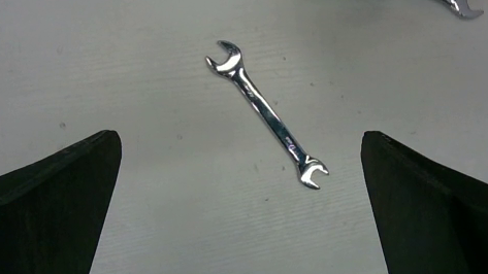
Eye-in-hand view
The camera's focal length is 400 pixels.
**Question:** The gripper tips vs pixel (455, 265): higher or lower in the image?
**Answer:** higher

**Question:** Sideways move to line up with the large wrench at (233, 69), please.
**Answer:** 0.012 metres left

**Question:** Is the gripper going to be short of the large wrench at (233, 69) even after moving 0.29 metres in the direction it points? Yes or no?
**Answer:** no

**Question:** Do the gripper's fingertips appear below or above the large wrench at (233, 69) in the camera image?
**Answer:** below

